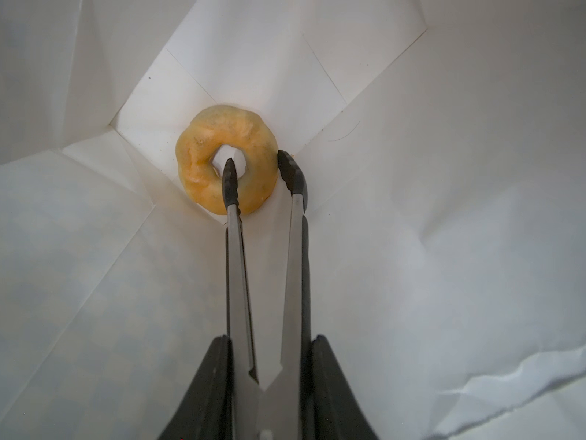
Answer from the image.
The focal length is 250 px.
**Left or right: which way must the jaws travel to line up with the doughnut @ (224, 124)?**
left

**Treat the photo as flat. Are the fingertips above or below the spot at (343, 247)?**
Below

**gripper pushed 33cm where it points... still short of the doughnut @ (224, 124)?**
No

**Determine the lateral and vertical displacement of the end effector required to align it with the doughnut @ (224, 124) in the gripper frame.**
3.2cm left / 5.9cm up

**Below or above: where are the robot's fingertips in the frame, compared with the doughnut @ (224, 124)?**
Below

